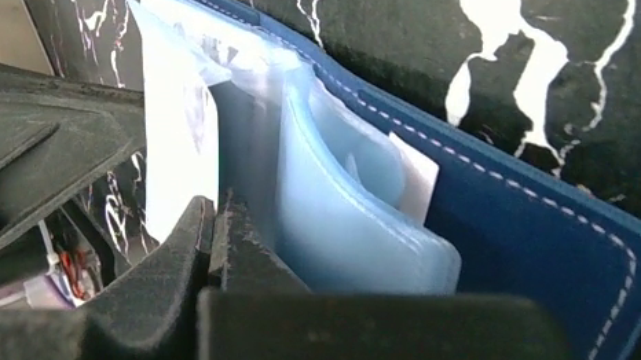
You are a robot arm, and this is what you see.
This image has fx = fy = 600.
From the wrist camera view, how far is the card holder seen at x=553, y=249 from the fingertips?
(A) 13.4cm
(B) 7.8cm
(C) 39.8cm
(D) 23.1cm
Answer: (B) 7.8cm
